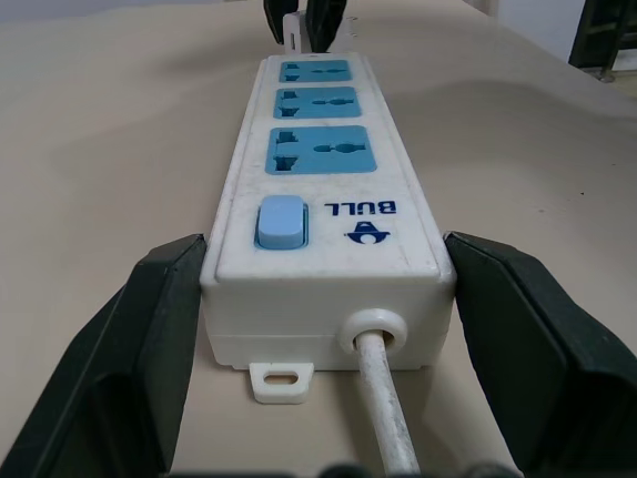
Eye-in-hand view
Operator: where is the power strip near x=327, y=253 relative to the blue switch near x=283, y=212 in camera left/right, up/down, forward/back terms? Use inches. Positive means right and up and forward. Return JSON.
Robot: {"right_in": 0.4, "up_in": -0.4, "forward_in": -0.3}
Operator: Estimate the width of the blue switch: is it above 0.9 inches? Return JSON.
Robot: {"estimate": false}
